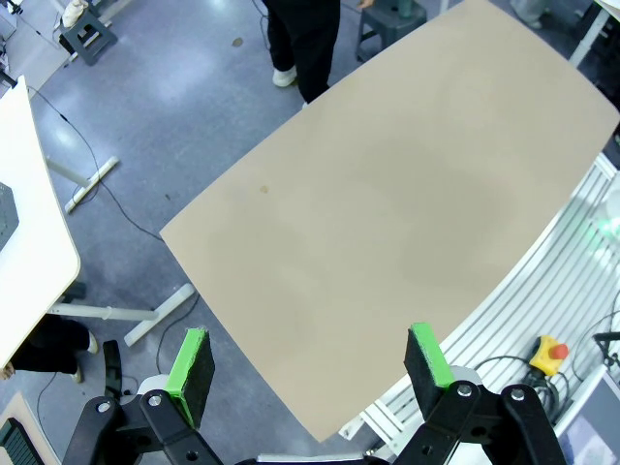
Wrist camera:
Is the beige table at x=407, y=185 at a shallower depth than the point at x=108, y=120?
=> Yes.
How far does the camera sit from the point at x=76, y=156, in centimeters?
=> 204
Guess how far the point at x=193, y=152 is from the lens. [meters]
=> 1.87
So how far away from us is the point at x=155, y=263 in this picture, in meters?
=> 1.75
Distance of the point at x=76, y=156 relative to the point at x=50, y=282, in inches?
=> 66
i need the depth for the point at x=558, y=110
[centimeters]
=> 72
